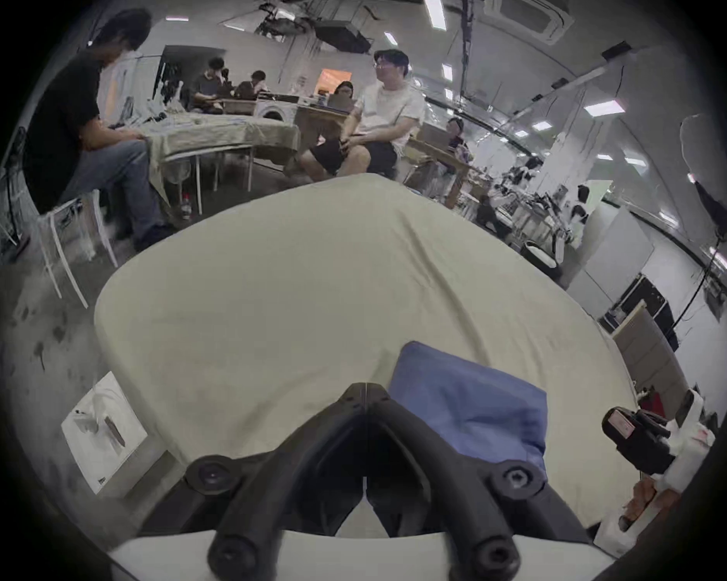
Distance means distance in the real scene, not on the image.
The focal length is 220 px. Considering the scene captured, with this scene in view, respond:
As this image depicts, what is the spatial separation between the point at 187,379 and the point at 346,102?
241.8 centimetres

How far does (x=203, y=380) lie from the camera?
0.521 feet

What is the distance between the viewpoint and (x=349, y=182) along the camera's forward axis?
76.4 centimetres

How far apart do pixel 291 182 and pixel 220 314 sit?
1762mm

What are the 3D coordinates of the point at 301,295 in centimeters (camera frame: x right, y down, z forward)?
(-8.2, 0.6, 28.2)

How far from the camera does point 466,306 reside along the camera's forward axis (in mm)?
399

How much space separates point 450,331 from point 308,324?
21.9cm

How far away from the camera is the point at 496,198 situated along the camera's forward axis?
309.7 cm

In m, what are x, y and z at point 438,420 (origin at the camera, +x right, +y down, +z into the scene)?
(0.062, 0.109, 0.157)

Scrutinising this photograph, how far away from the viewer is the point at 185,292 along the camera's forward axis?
216 mm

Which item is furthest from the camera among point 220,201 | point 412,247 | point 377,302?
point 220,201

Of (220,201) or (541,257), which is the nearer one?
(220,201)

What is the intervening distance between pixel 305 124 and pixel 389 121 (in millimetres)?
1046

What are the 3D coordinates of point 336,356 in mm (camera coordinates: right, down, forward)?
(-29, 72, 234)

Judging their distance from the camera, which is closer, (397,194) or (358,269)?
(358,269)

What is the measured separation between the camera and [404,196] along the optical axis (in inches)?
33.93

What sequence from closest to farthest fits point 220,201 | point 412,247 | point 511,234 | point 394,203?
point 412,247
point 394,203
point 220,201
point 511,234

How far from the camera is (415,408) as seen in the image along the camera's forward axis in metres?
0.168

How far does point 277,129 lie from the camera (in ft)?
3.808

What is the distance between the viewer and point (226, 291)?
9.55 inches

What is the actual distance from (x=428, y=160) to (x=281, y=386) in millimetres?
2476

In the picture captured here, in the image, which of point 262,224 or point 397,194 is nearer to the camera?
point 262,224

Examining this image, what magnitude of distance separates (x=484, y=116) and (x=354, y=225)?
8868mm
